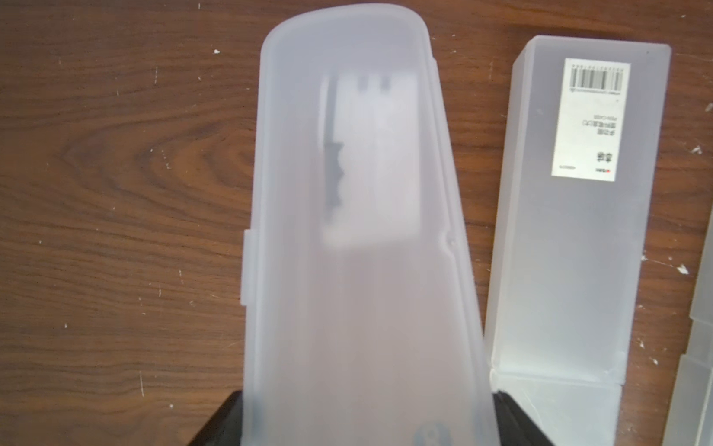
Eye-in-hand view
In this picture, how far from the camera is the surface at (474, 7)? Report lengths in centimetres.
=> roughly 17.6 cm
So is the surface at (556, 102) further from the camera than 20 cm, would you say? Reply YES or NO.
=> NO
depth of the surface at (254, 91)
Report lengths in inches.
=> roughly 7.7 in
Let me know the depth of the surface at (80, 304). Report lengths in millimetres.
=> roughly 214 mm
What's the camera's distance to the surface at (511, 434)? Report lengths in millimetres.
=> roughly 73 mm
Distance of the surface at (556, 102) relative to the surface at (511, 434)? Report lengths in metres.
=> roughly 0.153 m
